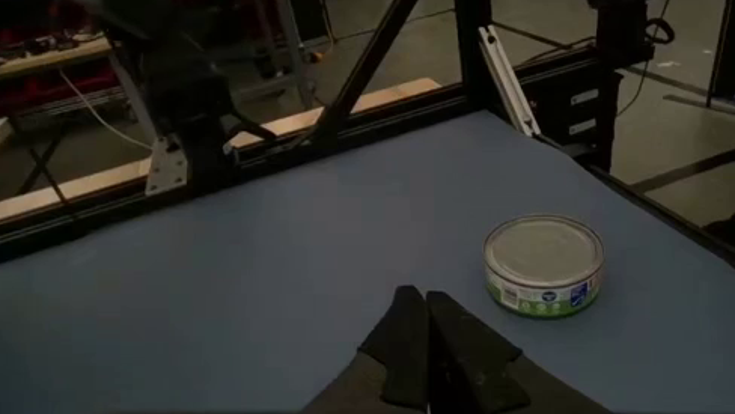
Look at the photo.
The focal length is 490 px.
Along the camera's viewing axis, point <77, 143> is three hundred thirty-five centimetres out.
From where the picture was taken, point <558, 351> is about thirty-one centimetres away.
Measured in 3D, the distance from point <368, 210> to point <308, 259> is nine centimetres.
The distance from point <517, 270> to point <77, 143> is three hundred sixty-seven centimetres.
Weighing point <308, 259> against point <282, 83> for camera distance, the nearer is point <308, 259>.
The image puts point <368, 210> at a depth of fifty-one centimetres.
Measured in 3D, the distance from point <701, 194> to point <558, 351> is one hundred ninety-two centimetres.
